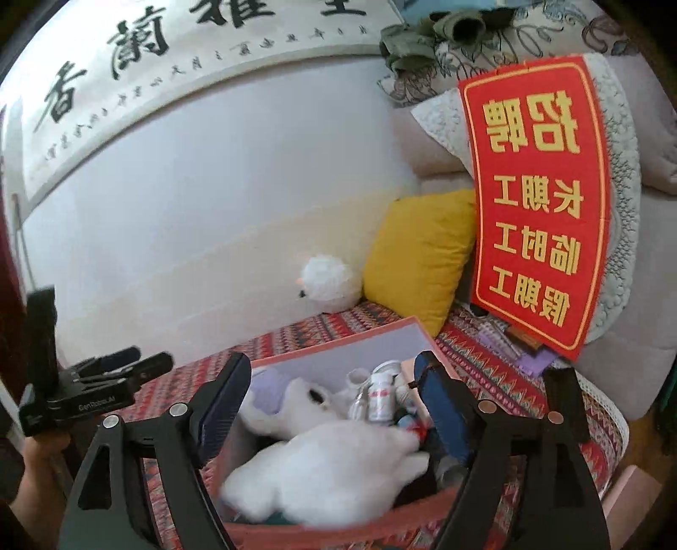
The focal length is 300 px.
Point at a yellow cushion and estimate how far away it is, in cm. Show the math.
Location: (416, 254)
Edge pixels: (396, 314), (443, 192)
Size in pixels = sqrt((443 - 396)^2 + (314 - 192)^2) = 131 px
Actual size: about 32.6 cm
Distance = focal length * actual size / size in pixels = 300 * 32.6 / 131 = 74.7 cm
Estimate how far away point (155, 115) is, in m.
0.60
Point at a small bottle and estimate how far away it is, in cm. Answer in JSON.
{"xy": [381, 395], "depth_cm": 46.3}
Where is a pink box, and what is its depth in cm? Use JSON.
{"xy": [338, 345], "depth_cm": 50.1}
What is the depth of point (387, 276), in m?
0.78
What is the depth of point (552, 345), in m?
0.43
